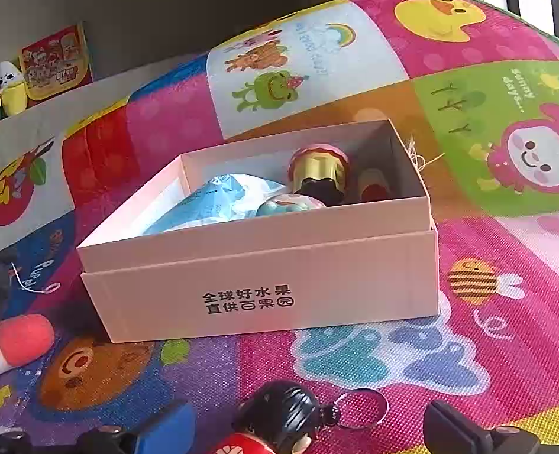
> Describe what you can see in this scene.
An open pale pink box with dark Chinese writing on its front sits on a colourful mat printed with cartoon animals. The box holds several things, including a light blue packet and a red and gold item. In front of it is a small figure with a shiny black top and a metal ring attached, near the dark gripper fingers at the bottom edge.
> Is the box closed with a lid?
No, the box is open and its contents can be seen.
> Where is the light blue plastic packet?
It is inside the open box, on the left side.
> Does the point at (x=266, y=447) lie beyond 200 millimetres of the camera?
No
